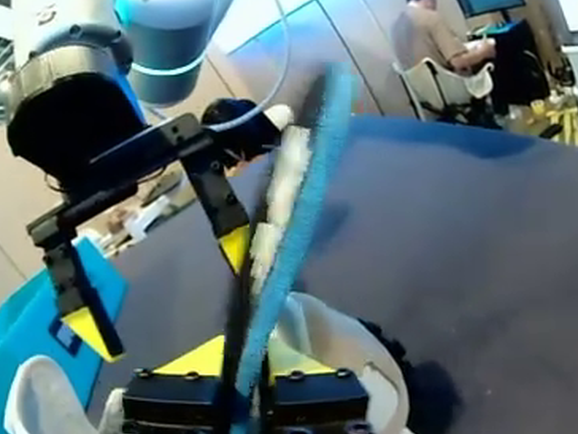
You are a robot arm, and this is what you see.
Is it more than 1 inch from the camera to the point at (x=270, y=403)? (yes/no)
=> Yes
In terms of depth, which comes first from the camera: the point at (x=378, y=393) or the point at (x=53, y=234)?
=> The point at (x=378, y=393)
dist the point at (x=272, y=27) to the point at (x=404, y=91), in inches? A rough figure will do.
=> Roughly 37 inches
Let me know the depth of the point at (x=404, y=91). Report lengths in inches. A rough figure will do.
=> Roughly 79 inches
Work out how far the point at (x=442, y=180) is from the camera's viewpoint. Report lengths in inches. A rough figure will do.
=> Roughly 14 inches
For this photo, is the point at (x=54, y=310) or the point at (x=272, y=27) closer to the camera?
=> The point at (x=54, y=310)
Tell me the distance between the point at (x=53, y=234) and the point at (x=270, y=403). Report lengths in inches. A rough figure will do.
=> Roughly 7 inches
